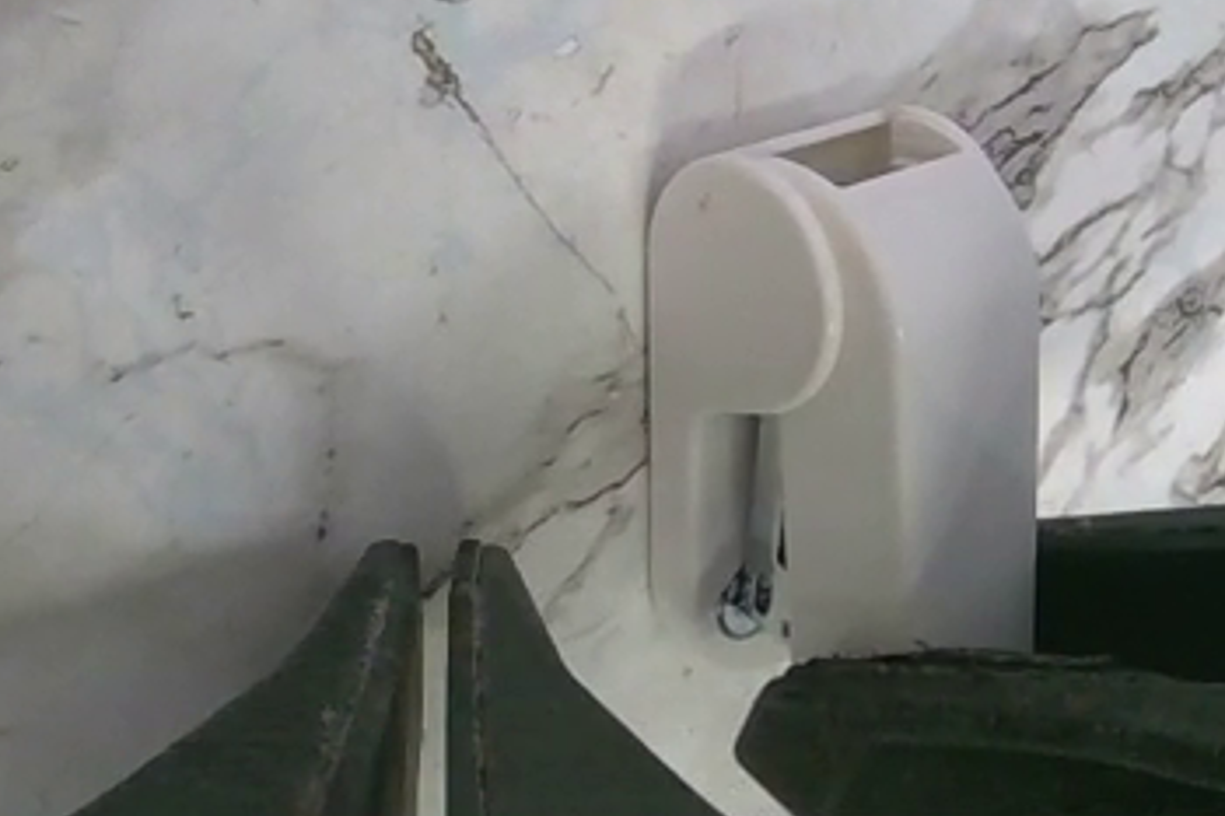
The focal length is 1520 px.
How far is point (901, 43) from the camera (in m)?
0.171
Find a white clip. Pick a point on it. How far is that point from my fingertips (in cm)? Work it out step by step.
Where the fingertips would meet: pixel (437, 575), depth ≈ 14.9 cm
White clip: pixel (841, 243), depth ≈ 13.9 cm
Forward = object depth - fingertip depth = 13.9 - 14.9 = -1.0 cm
Right of the fingertips ≈ 3.7 cm
Down from the fingertips ≈ -3.2 cm
Distance = √(forward² + right² + down²) = √((-1.0)² + 3.7² + (-3.2)²) = 5.0 cm
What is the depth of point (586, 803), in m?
0.083
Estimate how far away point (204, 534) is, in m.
0.139
